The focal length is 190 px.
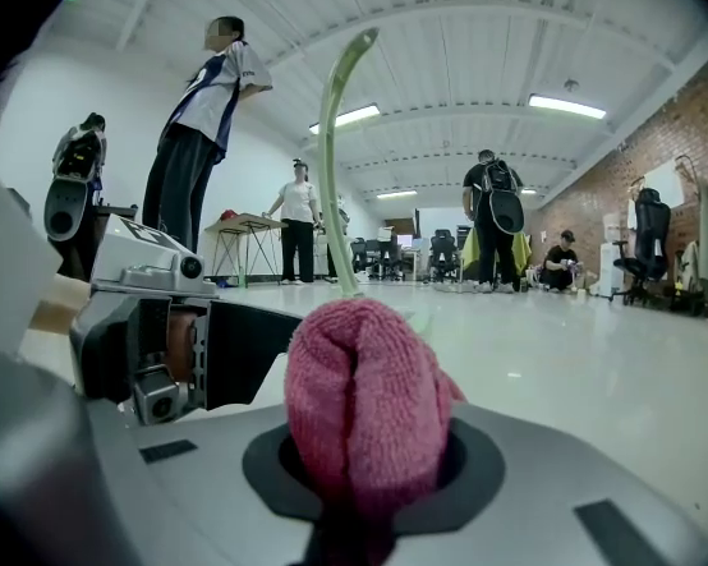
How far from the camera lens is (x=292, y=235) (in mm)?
2525

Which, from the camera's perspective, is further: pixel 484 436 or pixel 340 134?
pixel 340 134

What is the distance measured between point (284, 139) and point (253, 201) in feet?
4.949

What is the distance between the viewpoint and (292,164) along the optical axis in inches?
139.05

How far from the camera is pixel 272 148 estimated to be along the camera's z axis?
3060 mm

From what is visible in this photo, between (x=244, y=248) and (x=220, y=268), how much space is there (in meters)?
0.486

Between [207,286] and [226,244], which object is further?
[226,244]

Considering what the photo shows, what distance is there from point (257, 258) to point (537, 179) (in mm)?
6769

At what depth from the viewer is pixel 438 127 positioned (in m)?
2.843

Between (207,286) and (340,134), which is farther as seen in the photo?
(340,134)

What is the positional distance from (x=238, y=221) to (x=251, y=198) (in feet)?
3.859

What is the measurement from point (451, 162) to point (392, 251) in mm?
2596

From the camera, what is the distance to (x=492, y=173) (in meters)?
1.396

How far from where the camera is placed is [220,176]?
7.701ft

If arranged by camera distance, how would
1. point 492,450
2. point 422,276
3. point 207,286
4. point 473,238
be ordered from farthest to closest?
point 422,276 → point 473,238 → point 207,286 → point 492,450

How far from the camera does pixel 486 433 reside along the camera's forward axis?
62mm

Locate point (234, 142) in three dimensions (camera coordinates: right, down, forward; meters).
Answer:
(-1.891, -2.170, 2.411)

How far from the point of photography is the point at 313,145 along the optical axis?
348.7 cm

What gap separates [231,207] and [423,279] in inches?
164.04

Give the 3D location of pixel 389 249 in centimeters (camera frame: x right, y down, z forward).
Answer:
(80.7, -77.9, 436.6)

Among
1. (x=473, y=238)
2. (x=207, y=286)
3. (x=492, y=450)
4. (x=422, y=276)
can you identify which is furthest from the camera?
(x=422, y=276)

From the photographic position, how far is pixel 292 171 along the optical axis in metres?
3.567

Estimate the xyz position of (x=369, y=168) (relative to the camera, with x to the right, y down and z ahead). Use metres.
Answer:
(0.366, -3.050, 4.674)
